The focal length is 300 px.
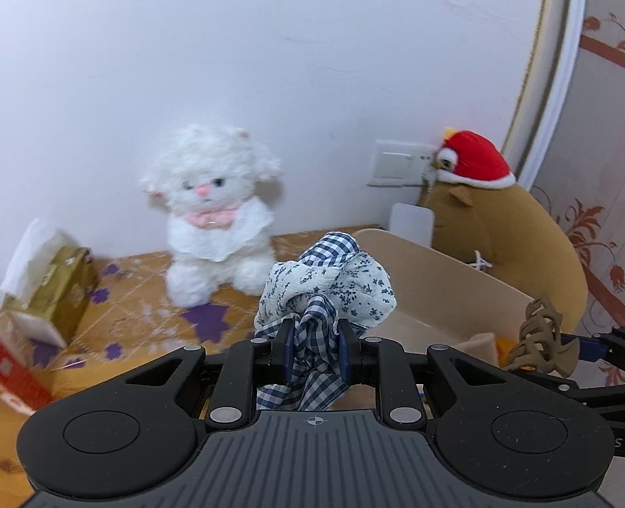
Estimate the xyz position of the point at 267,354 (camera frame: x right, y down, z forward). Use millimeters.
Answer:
(-16, 34, 101)

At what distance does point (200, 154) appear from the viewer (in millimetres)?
298

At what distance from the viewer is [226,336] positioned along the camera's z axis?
36.2 cm

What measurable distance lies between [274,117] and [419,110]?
25.9cm

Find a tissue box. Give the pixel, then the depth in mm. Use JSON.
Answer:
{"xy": [57, 288], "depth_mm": 283}

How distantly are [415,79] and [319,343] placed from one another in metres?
0.473

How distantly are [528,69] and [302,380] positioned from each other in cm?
78.4

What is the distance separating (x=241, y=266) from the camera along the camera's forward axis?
1.269 ft

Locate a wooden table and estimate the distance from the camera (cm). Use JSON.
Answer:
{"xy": [125, 313], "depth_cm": 35.5}

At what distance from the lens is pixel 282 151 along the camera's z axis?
435 mm

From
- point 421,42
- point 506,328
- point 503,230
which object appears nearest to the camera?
point 506,328

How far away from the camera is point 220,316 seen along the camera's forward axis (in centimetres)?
38.4

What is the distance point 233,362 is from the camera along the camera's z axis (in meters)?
0.086

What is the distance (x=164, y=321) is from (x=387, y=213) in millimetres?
460

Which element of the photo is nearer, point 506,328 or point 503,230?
point 506,328

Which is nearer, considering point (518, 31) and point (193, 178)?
point (193, 178)

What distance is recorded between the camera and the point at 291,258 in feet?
1.613

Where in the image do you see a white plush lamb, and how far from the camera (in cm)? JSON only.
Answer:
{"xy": [213, 214], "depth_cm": 33.6}

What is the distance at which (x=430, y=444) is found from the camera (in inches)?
2.04

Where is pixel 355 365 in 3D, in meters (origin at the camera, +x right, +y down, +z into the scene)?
(0.014, 0.037, 0.098)
